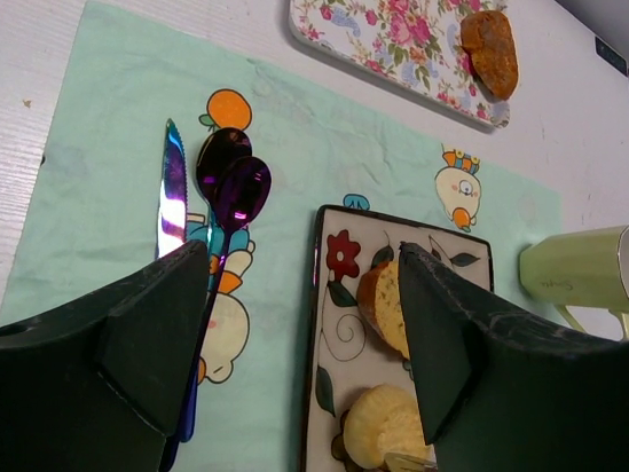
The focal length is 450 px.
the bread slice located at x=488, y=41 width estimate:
48 millimeters
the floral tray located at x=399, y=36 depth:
452 millimeters
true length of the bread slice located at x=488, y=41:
102 millimeters
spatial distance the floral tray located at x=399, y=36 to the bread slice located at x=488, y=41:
119 millimeters
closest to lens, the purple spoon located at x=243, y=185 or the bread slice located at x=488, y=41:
the purple spoon
